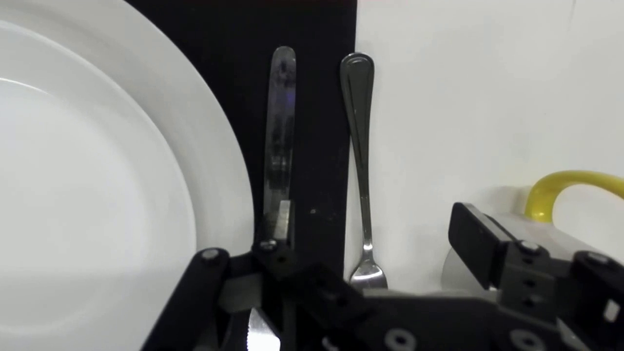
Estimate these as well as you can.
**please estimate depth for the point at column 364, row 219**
About 21.5 cm from the camera.

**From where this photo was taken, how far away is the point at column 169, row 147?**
About 16.6 cm.

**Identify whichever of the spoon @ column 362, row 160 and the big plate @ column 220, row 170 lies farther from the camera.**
The spoon is further away.

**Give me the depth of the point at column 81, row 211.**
That's 18.4 cm.

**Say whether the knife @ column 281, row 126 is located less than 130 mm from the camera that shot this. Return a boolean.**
false

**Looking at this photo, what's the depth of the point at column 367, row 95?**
That's 19.5 cm.

